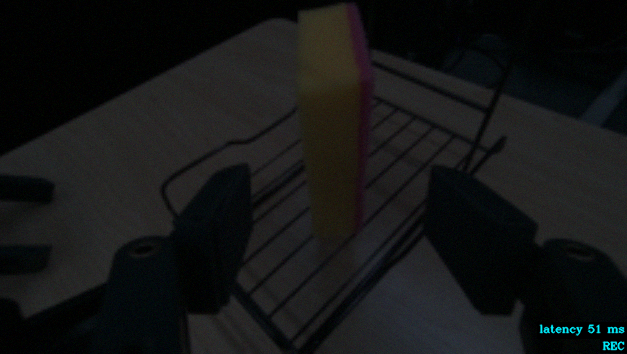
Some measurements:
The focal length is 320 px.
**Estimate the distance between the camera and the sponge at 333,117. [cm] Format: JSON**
{"value_cm": 12.8}

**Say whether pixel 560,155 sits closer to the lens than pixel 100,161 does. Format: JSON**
{"value": true}

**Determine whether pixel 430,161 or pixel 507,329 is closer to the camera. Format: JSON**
{"value": "pixel 507,329"}

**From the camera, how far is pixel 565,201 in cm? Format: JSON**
{"value_cm": 23.8}

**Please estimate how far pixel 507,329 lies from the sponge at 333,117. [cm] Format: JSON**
{"value_cm": 16.5}

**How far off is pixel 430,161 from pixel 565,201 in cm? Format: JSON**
{"value_cm": 10.0}

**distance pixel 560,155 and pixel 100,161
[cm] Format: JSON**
{"value_cm": 42.4}

